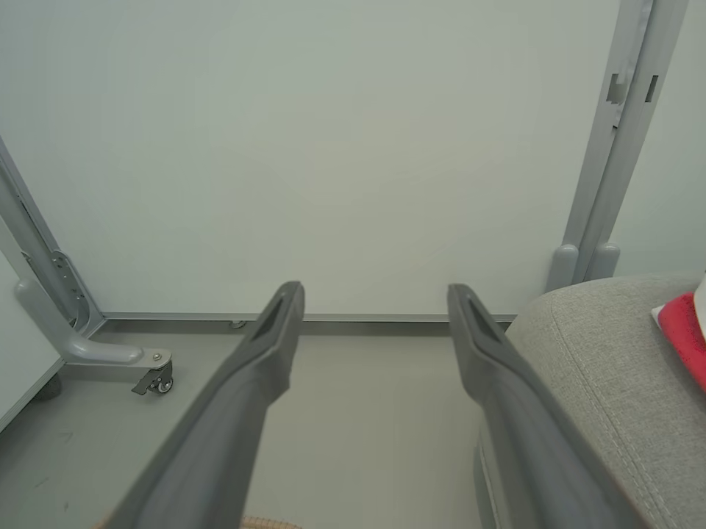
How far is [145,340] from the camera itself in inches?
32.65

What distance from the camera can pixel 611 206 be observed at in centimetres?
56.1

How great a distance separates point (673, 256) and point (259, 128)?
0.720 m

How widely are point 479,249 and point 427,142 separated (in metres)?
0.210

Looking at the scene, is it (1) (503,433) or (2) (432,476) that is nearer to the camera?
(1) (503,433)

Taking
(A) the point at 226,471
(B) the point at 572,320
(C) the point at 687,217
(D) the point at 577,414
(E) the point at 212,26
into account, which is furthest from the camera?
(C) the point at 687,217

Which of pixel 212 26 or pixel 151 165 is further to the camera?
pixel 151 165

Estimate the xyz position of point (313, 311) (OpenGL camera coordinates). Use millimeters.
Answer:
(-79, -95, -736)

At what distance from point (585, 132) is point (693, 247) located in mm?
301

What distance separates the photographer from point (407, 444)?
22.45 inches

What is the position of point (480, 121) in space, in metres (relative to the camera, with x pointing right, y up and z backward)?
(0.185, 0.207, -0.514)

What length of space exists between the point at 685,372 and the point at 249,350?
304 millimetres

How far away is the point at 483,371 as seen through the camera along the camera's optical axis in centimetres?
7.9

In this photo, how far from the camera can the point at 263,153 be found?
568 millimetres

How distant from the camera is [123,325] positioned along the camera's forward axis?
34.57 inches

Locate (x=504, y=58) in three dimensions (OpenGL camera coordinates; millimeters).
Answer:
(203, 276, -470)

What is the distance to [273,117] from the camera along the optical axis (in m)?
0.538

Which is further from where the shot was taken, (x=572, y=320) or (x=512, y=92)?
(x=512, y=92)

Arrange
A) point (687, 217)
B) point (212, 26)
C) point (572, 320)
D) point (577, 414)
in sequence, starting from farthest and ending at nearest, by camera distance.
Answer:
point (687, 217) → point (212, 26) → point (572, 320) → point (577, 414)

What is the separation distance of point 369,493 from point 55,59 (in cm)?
78.0

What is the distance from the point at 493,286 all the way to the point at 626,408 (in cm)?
43.2

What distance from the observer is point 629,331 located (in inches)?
11.14

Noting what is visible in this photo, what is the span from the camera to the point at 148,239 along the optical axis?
67.8 centimetres
